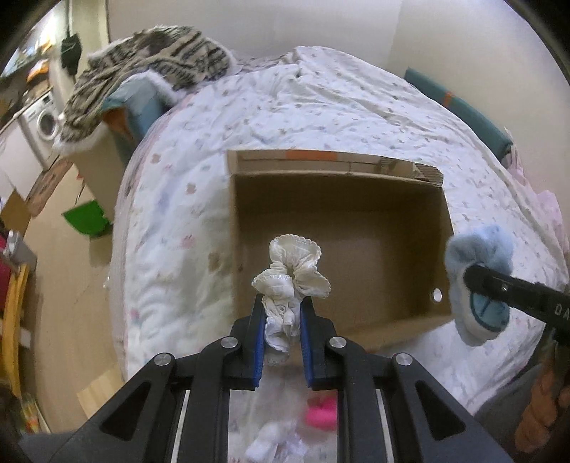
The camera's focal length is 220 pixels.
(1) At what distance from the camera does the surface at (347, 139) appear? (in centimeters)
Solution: 55.0 cm.
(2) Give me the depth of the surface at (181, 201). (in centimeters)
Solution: 35.3 cm.
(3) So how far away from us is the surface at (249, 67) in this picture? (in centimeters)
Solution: 94.4 cm.
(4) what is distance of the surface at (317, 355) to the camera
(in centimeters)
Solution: 7.5 cm.
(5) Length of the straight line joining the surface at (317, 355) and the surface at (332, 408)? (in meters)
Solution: 0.197 m.
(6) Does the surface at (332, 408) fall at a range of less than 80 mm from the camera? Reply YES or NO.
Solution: NO.
